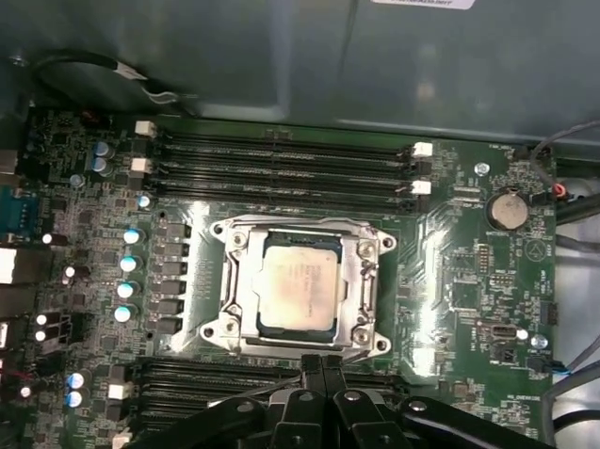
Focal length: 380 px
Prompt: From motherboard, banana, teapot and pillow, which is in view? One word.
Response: Motherboard

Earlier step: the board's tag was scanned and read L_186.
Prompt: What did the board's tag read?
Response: The board's tag read L_186.

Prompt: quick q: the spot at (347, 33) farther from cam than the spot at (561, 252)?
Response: no

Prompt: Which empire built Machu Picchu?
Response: The Inca Empire

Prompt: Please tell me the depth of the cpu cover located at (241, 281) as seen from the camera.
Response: roughly 19.9 centimetres

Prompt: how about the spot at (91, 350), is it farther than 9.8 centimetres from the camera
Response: yes

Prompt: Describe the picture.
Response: A black gripper reaches over a green computer motherboard with a processor in a metal socket frame, black memory slots and a round coin-cell battery, inside a grey metal case.

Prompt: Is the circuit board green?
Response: Yes, it's green.

